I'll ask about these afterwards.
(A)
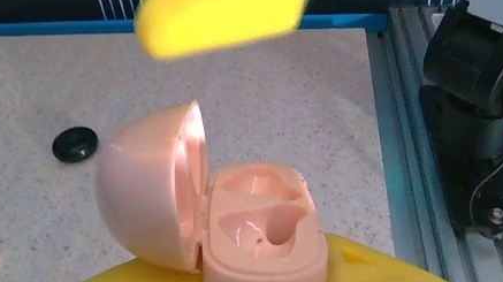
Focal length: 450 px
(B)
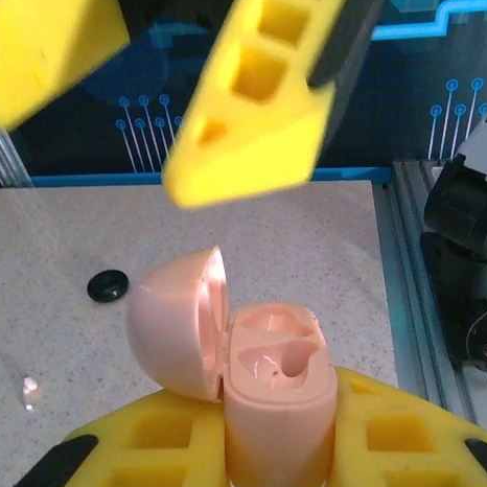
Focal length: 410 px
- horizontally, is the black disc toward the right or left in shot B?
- Left.
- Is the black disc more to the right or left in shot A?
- Left.
